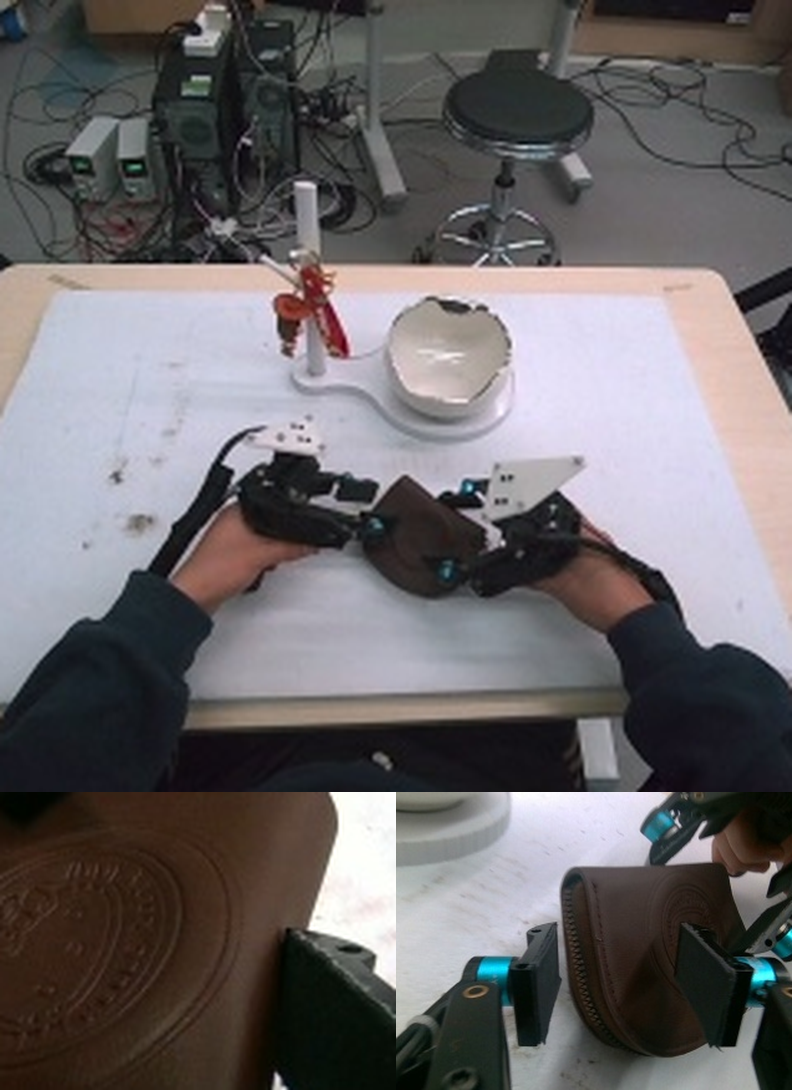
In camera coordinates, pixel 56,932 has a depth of 10.1 cm.
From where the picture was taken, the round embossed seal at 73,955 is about 9.8 cm away.
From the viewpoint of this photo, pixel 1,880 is 11.3 cm away.
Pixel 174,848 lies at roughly 10.8 cm from the camera.
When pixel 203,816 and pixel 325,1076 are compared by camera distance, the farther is pixel 203,816.
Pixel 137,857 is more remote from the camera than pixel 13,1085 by 2.3 cm.
